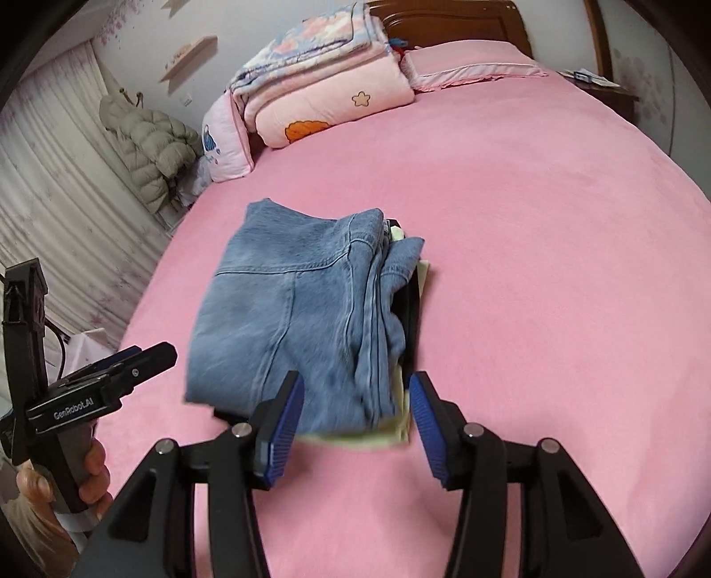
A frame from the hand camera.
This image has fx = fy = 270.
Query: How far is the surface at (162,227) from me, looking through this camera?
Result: Roughly 155.7 cm.
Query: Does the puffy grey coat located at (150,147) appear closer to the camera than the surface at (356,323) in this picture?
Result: No
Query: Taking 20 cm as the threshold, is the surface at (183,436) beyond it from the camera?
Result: Yes
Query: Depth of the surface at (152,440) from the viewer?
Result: Roughly 37.6 cm.
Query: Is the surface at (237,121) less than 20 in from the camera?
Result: No
